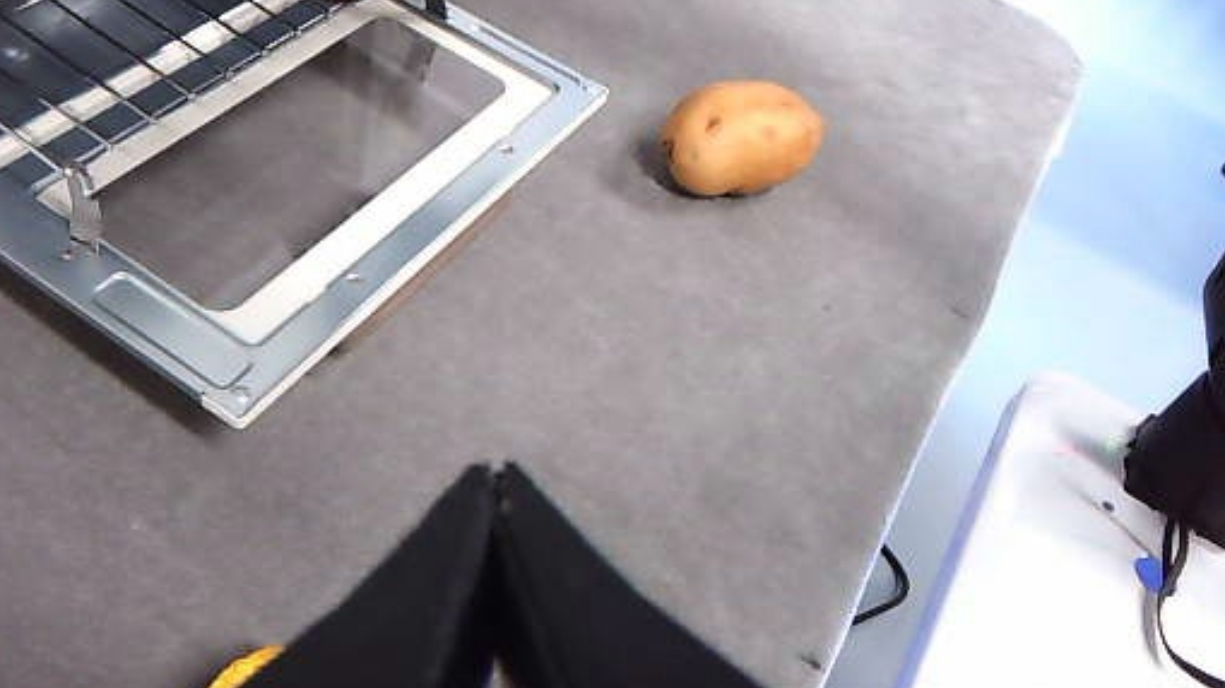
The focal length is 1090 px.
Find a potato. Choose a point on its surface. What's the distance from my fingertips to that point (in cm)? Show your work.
Where the fingertips would meet: at (501, 542), depth ≈ 12.3 cm
Potato: at (747, 138), depth ≈ 58.2 cm
Ahead = object depth - fingertip depth = 58.2 - 12.3 = 45.9 cm
Right of the fingertips ≈ 13.4 cm
Down from the fingertips ≈ -10.6 cm
Distance = sqrt(ahead^2 + right^2 + down^2) = sqrt(45.9^2 + 13.4^2 + (-10.6)^2) = 49.0 cm
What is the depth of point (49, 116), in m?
0.47
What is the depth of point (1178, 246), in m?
2.03
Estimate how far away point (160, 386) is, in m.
0.46
